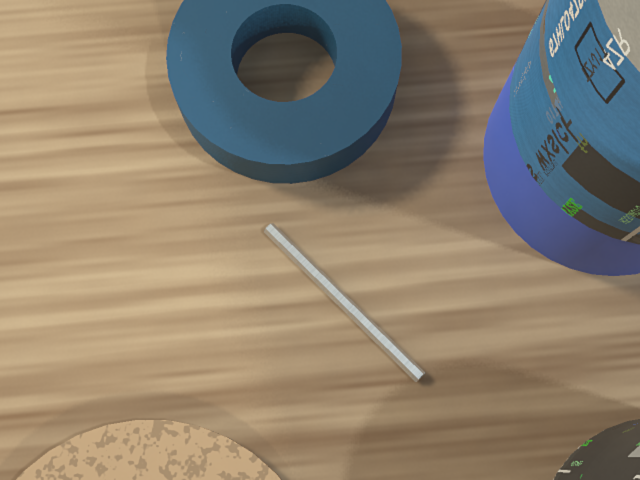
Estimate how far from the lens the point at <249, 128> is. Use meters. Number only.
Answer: 0.259
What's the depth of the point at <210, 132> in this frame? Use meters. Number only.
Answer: 0.258
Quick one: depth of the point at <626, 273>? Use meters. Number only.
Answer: 0.264
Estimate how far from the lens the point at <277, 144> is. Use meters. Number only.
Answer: 0.258
